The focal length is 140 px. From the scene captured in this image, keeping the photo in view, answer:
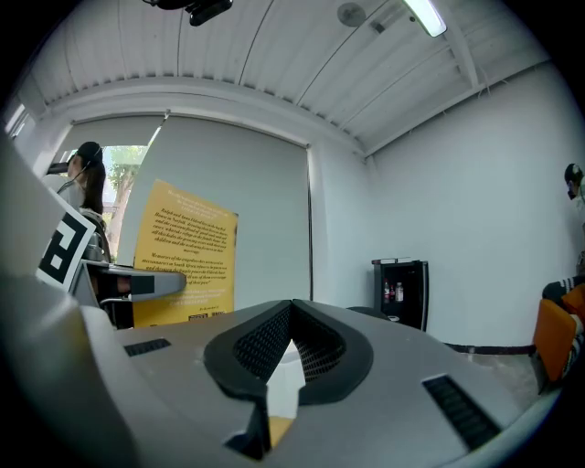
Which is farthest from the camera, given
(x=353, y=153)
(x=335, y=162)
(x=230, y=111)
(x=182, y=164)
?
(x=353, y=153)

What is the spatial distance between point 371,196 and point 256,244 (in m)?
1.736

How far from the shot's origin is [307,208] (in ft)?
4.925

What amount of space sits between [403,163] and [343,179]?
3.092ft

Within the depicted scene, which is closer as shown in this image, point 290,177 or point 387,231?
point 290,177

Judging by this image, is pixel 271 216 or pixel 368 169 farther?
pixel 368 169

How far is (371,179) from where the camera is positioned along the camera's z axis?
6.200ft

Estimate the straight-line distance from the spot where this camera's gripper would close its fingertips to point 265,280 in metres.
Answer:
1.118

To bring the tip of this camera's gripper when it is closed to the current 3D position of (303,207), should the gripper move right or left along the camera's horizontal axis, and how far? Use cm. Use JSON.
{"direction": "right", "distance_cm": 13.8}

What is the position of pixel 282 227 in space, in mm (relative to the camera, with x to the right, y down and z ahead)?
(-86, -64, 1318)

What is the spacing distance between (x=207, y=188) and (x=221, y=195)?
0.458 feet

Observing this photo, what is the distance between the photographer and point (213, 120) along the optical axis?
1.127 m

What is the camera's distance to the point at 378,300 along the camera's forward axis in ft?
3.794

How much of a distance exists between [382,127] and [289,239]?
2.108 meters

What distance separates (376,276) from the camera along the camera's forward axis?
4.344 ft

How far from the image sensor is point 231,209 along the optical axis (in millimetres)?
1118

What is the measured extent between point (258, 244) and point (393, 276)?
1309mm

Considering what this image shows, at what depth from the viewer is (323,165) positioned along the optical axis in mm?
1429

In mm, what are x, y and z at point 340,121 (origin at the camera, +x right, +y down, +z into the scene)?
(671, -1558, 1536)

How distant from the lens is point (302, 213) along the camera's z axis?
1.453 meters

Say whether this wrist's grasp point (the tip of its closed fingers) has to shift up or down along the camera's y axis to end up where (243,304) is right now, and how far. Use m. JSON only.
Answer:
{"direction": "down", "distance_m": 0.522}

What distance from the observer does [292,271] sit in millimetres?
1282

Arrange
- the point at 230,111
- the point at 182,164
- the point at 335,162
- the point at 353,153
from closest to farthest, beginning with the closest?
the point at 182,164, the point at 230,111, the point at 335,162, the point at 353,153

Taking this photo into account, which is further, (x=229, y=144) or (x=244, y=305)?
(x=229, y=144)

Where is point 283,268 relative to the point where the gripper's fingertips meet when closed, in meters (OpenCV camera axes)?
(-0.067, 0.264, 1.141)

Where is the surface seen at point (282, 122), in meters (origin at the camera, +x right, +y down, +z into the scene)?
(-0.105, -1.299, 1.360)

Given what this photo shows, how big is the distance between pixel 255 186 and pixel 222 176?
31.7 centimetres
